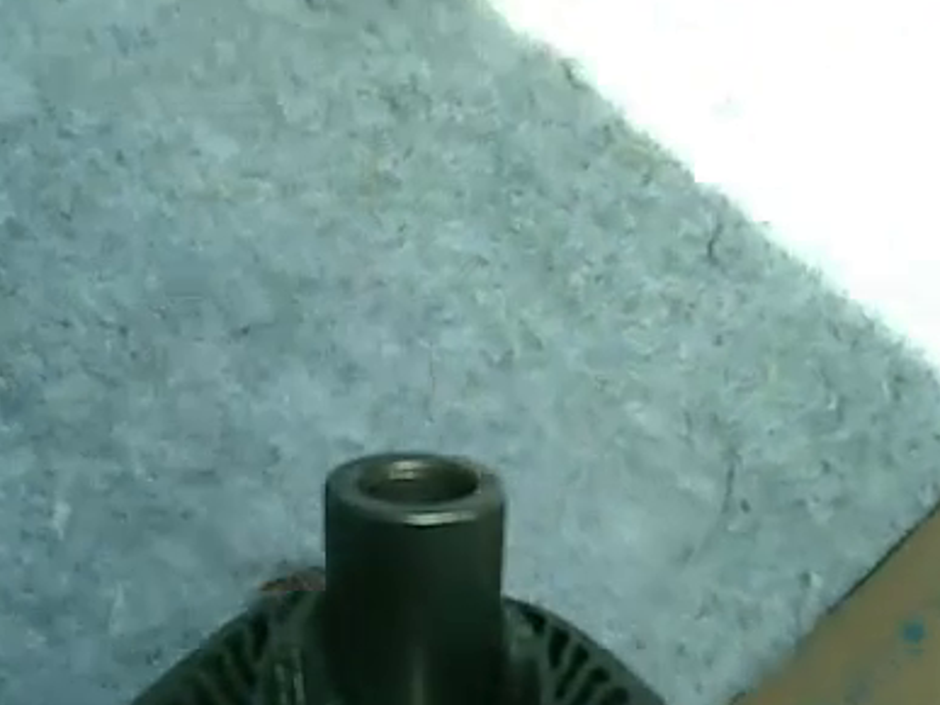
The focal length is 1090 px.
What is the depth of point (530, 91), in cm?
20.3
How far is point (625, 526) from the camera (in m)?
0.22
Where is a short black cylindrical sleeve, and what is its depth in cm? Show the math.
Location: (414, 660)
Opposite edges: (324, 641), (506, 641)
Size in pixels = 506 - 324 = 182 px
Physical size ~ 1.8 cm
Depth = focal length * physical size / size in pixels = 1090 * 1.8 / 182 = 10.8 cm
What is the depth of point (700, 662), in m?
0.22
